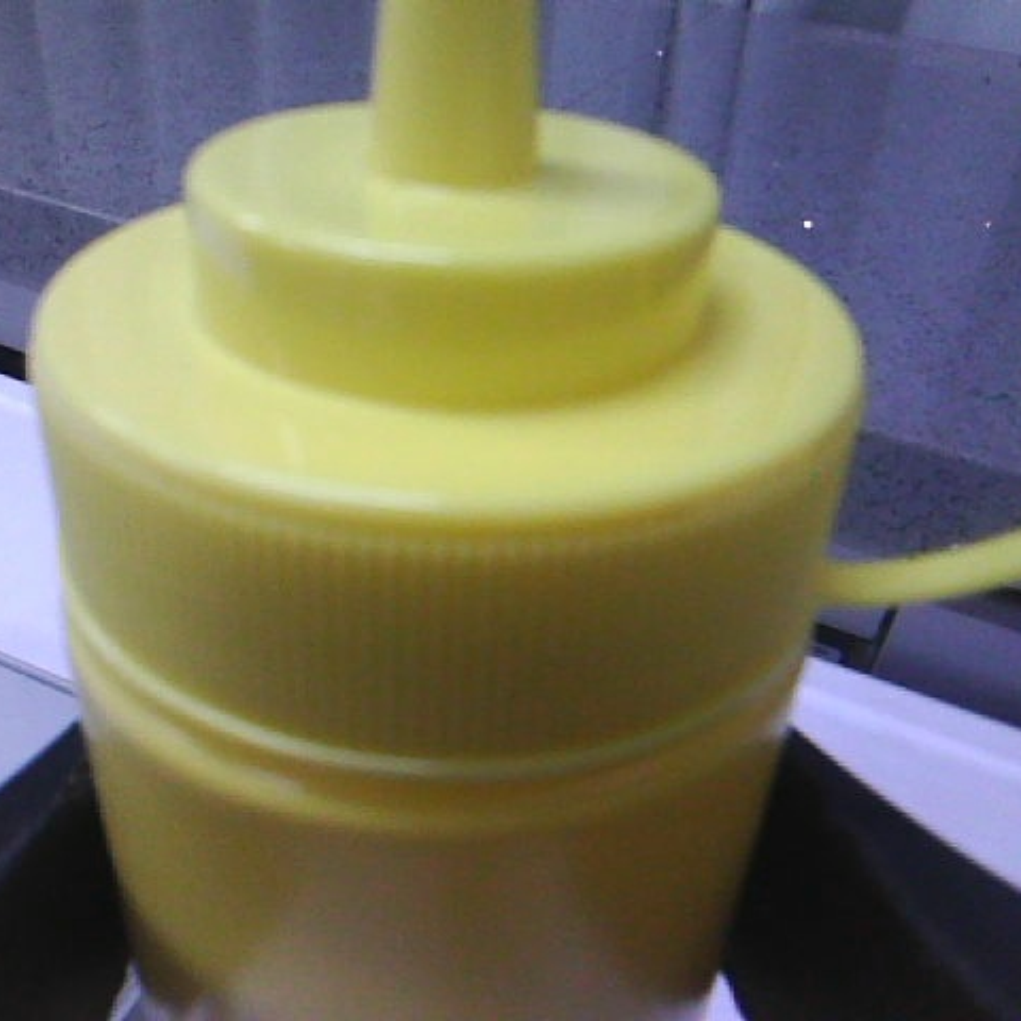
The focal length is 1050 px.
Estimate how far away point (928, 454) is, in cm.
32.0
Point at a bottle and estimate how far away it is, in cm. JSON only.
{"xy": [452, 441], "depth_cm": 6.2}
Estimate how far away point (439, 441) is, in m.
0.062
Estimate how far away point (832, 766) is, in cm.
9.0
